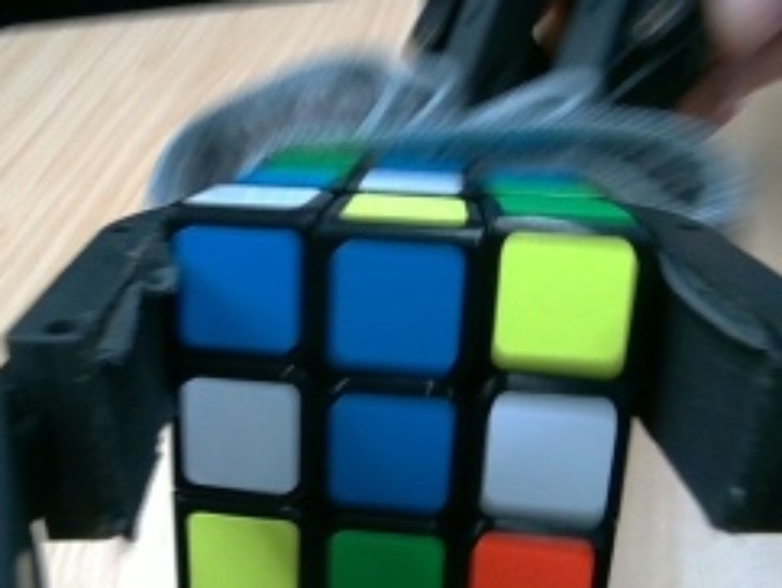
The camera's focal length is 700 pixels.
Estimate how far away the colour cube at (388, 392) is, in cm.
8.5
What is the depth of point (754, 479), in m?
0.072
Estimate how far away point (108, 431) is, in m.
0.072
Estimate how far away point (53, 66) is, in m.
0.517
